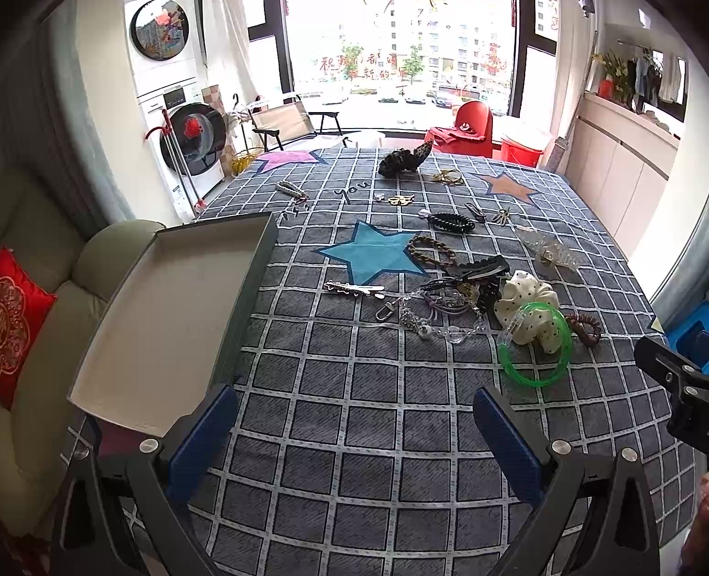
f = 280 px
Tell me the distance from the viewpoint to the surface at (389,520). Answer: Roughly 143 millimetres from the viewpoint.
As seen in the photo, which lies farther from the camera: the surface at (424,517) or the surface at (373,246)? Answer: The more distant is the surface at (373,246).
Tell me how far into the scene the surface at (349,93) sits, measured from the camera. Answer: Somewhere near 1802 millimetres.
Quick one: the surface at (526,209) or the surface at (220,83), which is farther out from the camera? Answer: The farther one is the surface at (220,83).
How far off is the surface at (152,295) from whoever took this picture? Answer: That's 302 millimetres.
